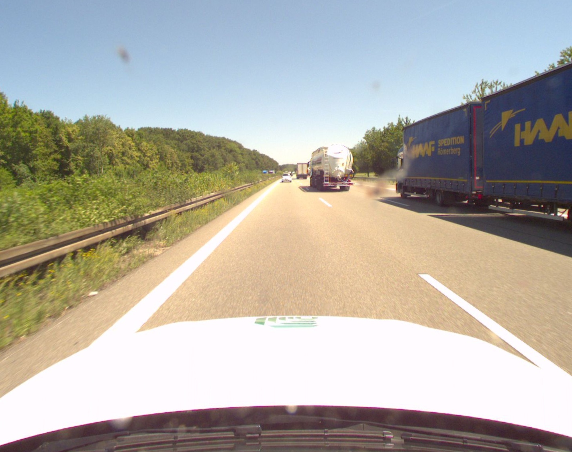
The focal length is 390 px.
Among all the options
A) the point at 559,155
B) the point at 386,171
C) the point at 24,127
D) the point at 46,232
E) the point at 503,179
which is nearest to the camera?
the point at 46,232

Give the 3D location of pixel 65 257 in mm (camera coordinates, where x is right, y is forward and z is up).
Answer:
(-3201, 5742, -433)

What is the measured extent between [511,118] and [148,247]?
414 inches

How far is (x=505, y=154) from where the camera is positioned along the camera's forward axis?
11960mm

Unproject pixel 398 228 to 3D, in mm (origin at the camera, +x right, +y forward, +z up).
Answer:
(2978, 10534, -26)

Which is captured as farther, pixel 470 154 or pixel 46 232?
pixel 470 154

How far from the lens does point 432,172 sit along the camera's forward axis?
1716 cm

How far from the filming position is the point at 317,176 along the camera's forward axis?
36.3m

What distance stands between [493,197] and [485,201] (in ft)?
5.72

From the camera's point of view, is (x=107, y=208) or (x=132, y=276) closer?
(x=132, y=276)

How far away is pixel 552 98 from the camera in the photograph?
30.9 ft

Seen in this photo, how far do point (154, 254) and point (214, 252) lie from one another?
114cm

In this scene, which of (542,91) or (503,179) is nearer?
(542,91)

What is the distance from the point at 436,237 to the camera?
9.02 metres

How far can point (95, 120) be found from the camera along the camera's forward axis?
166ft

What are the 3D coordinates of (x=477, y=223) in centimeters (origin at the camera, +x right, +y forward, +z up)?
(550, 1140, 12)

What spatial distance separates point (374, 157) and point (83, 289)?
76.3 metres

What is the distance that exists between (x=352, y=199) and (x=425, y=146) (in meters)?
5.37

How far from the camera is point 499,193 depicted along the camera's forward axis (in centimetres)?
1226

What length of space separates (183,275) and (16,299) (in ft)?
7.23

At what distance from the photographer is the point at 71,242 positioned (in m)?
5.78

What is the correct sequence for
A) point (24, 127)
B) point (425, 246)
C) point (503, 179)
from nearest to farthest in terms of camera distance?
1. point (425, 246)
2. point (503, 179)
3. point (24, 127)

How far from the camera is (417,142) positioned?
61.9 ft
